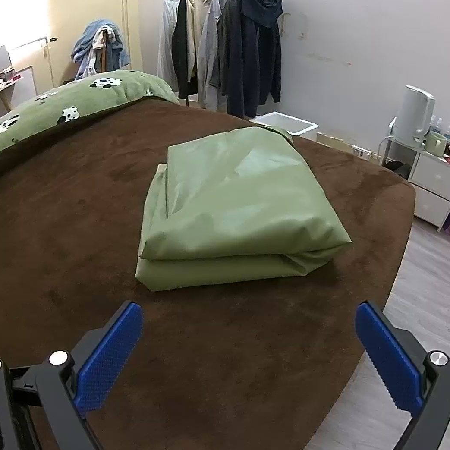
how wide would u say the light green garment at column 240, row 206 is
A: 26.9cm B: 17.1cm C: 10.9cm D: 7.0cm
A
If you stretched a string from the clothes rack at column 231, row 47 straight to the brown bed cover at column 28, row 245, how long would it be?
A: 81.8cm B: 118.0cm
B
Estimate depth: the brown bed cover at column 28, row 245.
A: 37.3cm B: 20.6cm C: 67.4cm D: 11.4cm
A
I want to know how far the clothes rack at column 231, row 47 is from the camera.
A: 65.2cm B: 105.5cm
B
